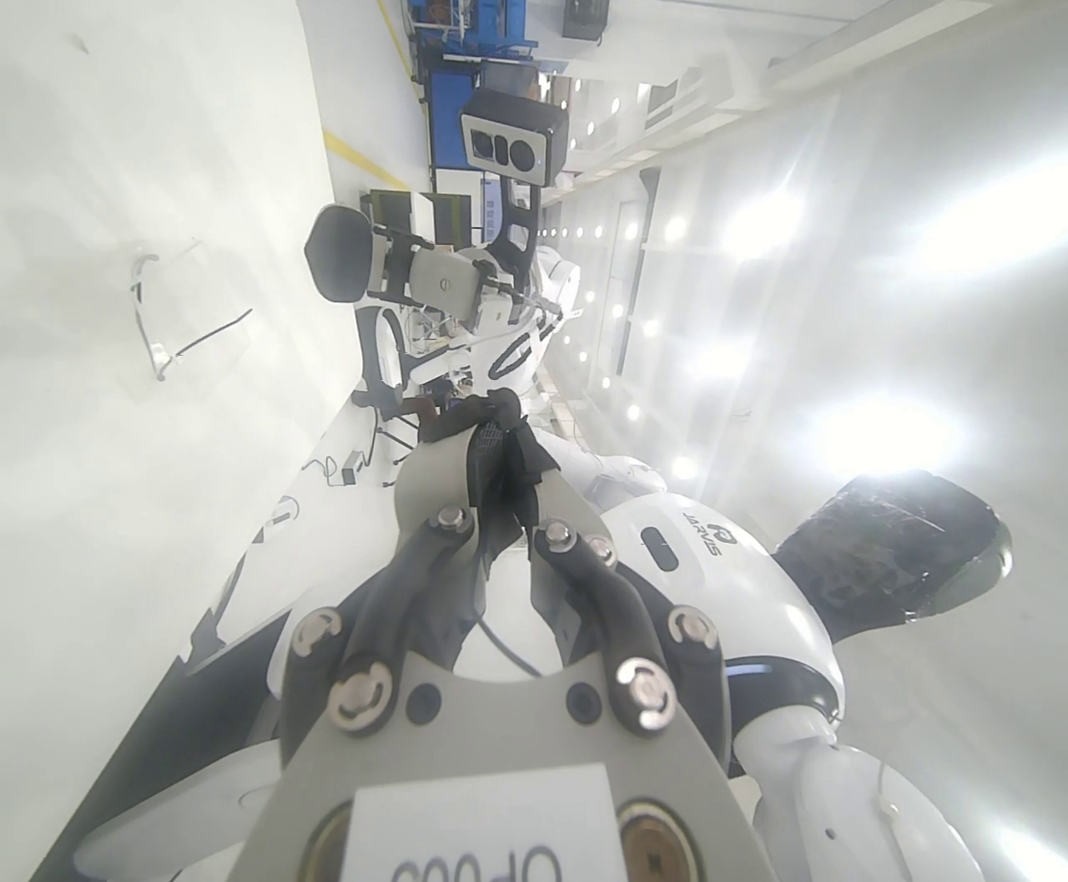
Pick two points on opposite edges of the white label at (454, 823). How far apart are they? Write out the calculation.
Real size ≈ 3.2 cm
Opposite edges: (351, 823), (616, 823)
Size in pixels = 616 - 351 = 265 px
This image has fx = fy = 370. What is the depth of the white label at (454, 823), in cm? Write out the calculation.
Distance from the camera = focal length · real size / size in pixels = 370 · 3.2 / 265 = 4.5 cm
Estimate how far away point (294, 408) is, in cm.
53.5
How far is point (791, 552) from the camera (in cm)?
53.1
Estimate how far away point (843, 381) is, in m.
3.542
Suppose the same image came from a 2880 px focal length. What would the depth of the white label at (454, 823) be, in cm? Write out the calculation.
Distance from the camera = focal length · real size / size in pixels = 2880 · 3.2 / 265 = 34.8 cm
